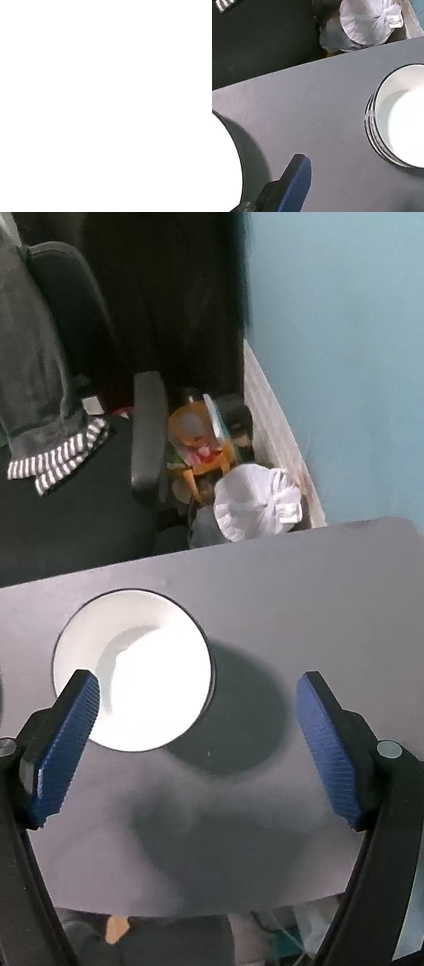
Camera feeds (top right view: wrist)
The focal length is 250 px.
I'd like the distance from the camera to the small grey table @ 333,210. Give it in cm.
30.7 cm
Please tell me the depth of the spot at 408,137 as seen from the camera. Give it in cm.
30.0 cm
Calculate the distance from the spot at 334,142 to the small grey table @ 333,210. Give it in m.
0.090 m
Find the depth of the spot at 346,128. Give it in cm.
33.0 cm
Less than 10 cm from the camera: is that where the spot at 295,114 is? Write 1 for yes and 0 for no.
0
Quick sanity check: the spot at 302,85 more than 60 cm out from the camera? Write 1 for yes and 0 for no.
0
